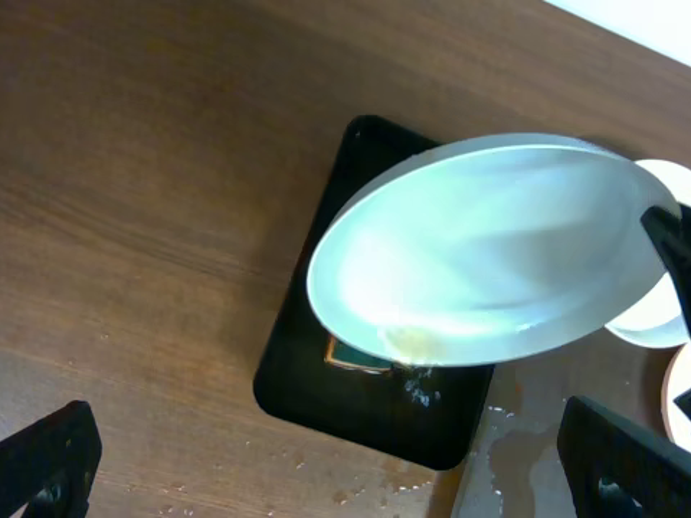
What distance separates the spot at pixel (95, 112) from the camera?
15.9 in.
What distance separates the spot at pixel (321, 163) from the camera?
17.5 in.
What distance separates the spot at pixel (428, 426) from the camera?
16.6 in.
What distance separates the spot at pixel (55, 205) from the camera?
15.1 in.
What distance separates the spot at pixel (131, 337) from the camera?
15.0 in.
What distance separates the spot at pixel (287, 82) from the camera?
17.7 in.
